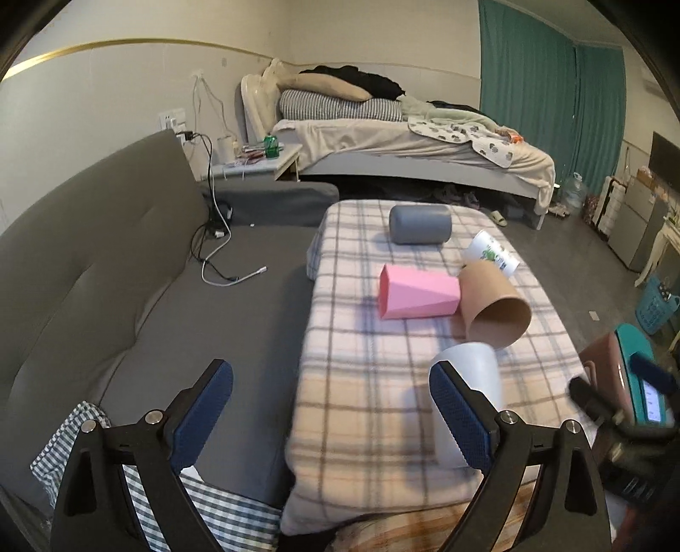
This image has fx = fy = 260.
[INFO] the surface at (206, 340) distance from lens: 55.4 cm
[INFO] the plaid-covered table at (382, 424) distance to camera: 22.6 cm
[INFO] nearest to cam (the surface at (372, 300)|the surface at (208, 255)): The surface at (372, 300)
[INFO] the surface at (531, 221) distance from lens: 152.7 cm
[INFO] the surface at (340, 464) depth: 19.8 cm
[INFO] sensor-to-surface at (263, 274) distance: 71.7 cm
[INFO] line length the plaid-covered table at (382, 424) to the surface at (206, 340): 47.1 cm
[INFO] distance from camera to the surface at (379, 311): 33.7 cm
